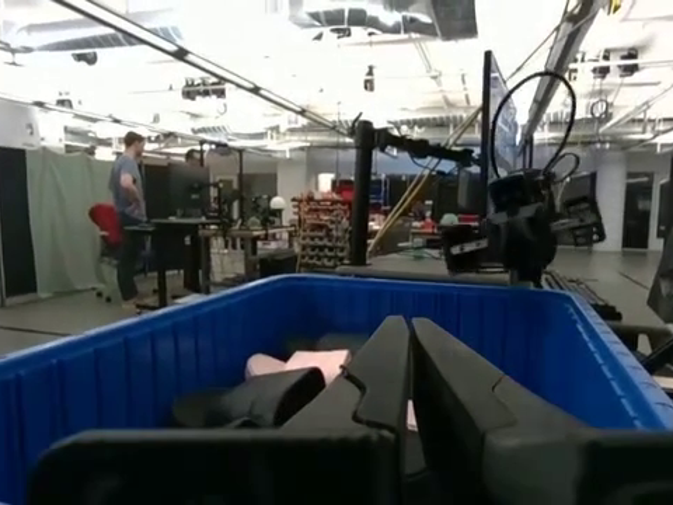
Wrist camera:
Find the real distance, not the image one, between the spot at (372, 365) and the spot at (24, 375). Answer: Around 14.2 in.
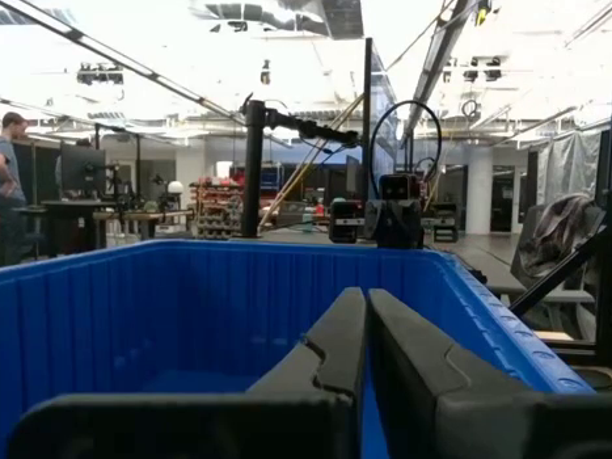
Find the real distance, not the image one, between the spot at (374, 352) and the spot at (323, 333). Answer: Around 0.8 in.
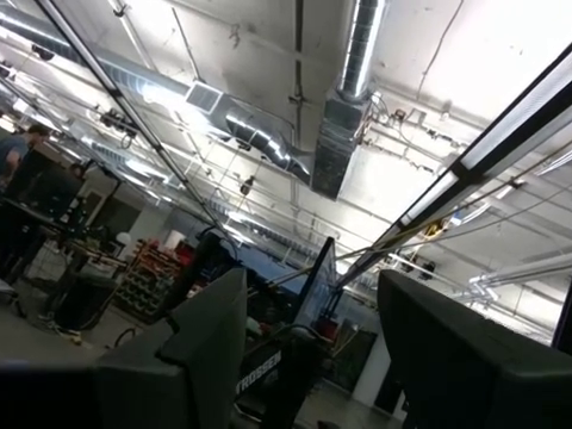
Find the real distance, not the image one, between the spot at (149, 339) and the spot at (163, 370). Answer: Around 0.5 in.
